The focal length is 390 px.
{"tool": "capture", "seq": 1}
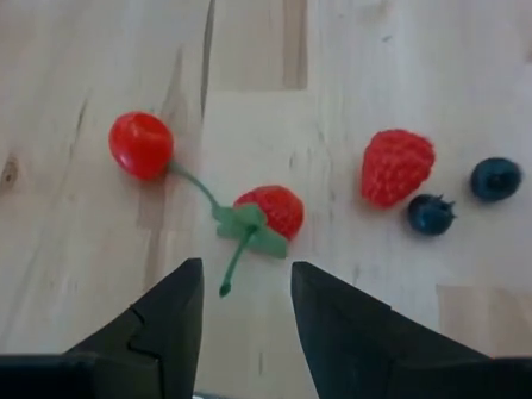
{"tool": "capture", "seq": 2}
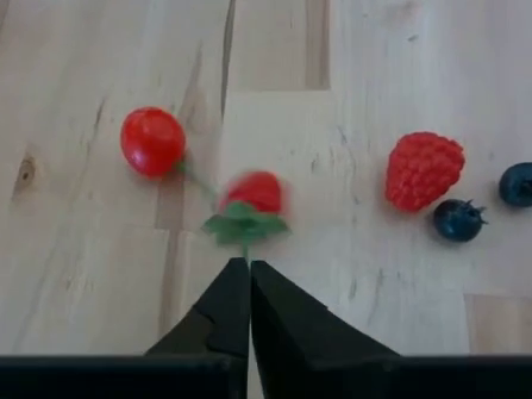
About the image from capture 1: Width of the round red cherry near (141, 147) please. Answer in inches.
I'd estimate 1.1 inches.
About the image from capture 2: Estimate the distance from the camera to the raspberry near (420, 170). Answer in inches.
Somewhere near 5.0 inches.
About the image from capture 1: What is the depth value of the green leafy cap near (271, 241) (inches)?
Looks like 5.2 inches.
